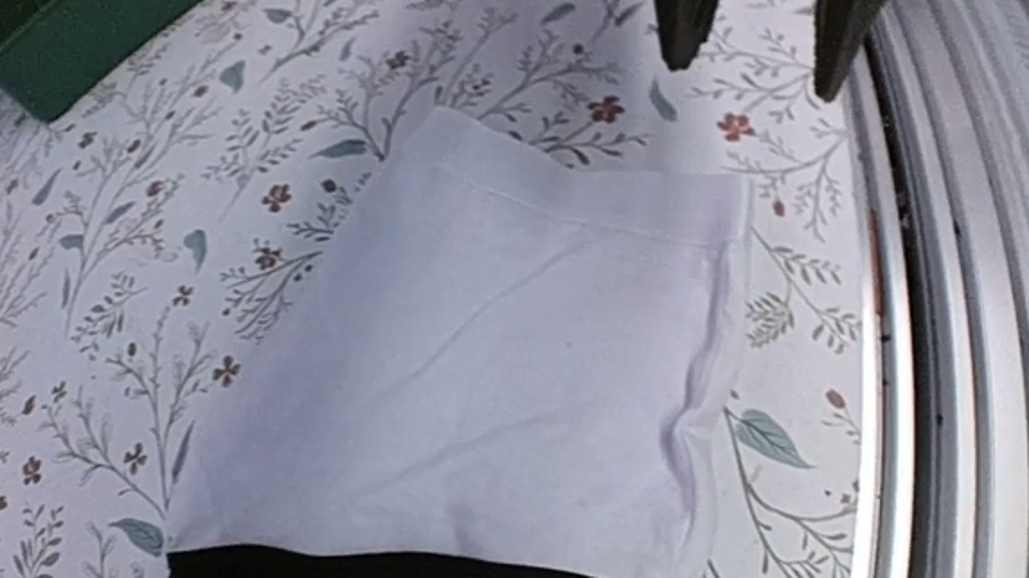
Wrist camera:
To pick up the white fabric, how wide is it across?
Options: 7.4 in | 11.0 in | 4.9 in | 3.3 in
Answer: 7.4 in
